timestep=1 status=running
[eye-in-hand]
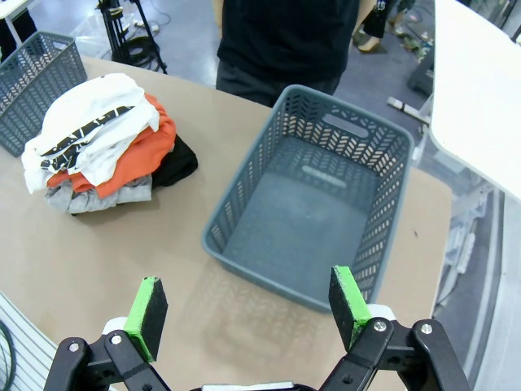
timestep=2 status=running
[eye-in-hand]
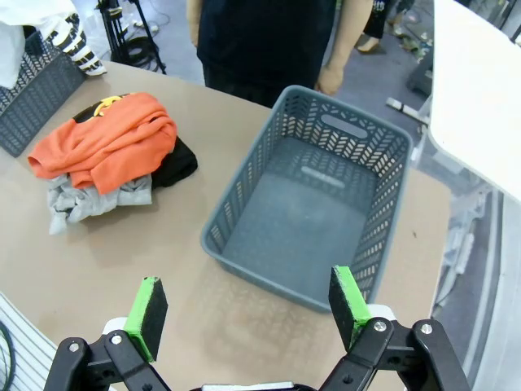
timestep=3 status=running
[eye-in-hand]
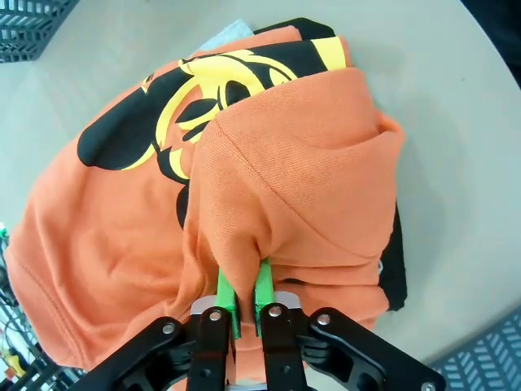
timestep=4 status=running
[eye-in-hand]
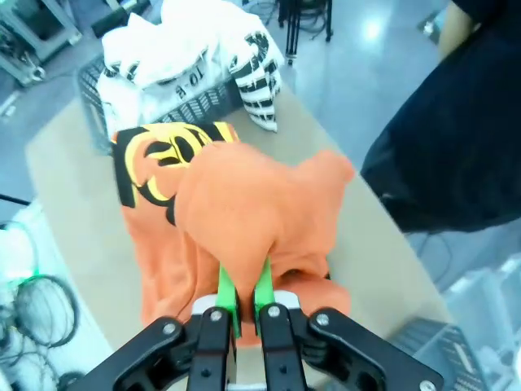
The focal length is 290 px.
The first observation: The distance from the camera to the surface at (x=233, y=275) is 45.1 cm.
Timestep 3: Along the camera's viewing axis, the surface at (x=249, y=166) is 11.0 cm out.
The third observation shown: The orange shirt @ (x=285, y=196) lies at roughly 11.2 cm from the camera.
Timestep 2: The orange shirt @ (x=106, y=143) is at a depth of 40.4 cm.
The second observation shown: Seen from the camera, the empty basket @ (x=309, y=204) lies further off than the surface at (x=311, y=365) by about 10.3 cm.
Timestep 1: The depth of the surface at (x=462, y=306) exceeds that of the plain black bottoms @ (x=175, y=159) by 79.3 cm.
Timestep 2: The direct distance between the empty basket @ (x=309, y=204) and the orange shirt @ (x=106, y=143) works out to 34.8 cm.
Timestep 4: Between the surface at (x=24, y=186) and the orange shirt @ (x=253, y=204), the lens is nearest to the orange shirt @ (x=253, y=204).
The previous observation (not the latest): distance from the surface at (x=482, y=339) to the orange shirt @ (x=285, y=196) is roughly 27.2 cm
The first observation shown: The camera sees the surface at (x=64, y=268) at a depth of 43.4 cm.
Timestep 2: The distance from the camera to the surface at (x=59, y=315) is 40.1 cm.
